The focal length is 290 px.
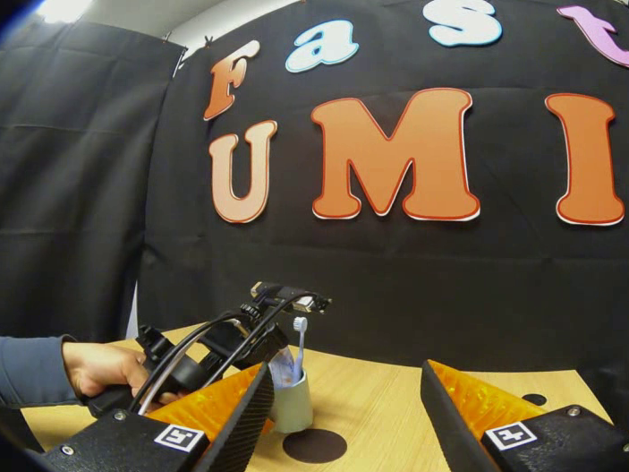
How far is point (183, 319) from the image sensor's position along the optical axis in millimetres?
894

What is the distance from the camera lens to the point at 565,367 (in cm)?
36.6

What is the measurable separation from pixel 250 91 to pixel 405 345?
90.8 cm

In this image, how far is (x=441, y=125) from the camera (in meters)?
0.481

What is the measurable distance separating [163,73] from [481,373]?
1644mm

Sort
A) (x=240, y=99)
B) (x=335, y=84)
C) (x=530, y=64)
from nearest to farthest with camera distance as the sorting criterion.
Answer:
(x=530, y=64), (x=335, y=84), (x=240, y=99)

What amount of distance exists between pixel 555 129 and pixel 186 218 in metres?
1.056

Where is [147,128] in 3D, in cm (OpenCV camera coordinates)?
(-68.0, -48.5, 92.5)

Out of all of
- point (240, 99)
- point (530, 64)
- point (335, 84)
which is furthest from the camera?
point (240, 99)

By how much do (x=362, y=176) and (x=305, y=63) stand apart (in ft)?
1.435

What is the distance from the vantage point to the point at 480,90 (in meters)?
0.437

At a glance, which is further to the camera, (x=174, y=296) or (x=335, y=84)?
(x=174, y=296)

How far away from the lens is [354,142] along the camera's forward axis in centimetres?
58.1

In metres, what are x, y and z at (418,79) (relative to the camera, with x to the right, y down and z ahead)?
(0.213, -0.390, 0.503)

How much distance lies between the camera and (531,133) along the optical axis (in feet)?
1.289

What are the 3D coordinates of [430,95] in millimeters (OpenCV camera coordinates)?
(230, -334, 488)

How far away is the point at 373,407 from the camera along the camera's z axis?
412 millimetres

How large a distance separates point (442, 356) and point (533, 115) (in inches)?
23.72

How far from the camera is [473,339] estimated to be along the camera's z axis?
484mm

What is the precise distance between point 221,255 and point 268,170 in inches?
13.06

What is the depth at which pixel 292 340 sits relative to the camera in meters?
0.728

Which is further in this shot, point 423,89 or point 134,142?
point 134,142

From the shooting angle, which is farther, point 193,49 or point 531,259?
point 193,49
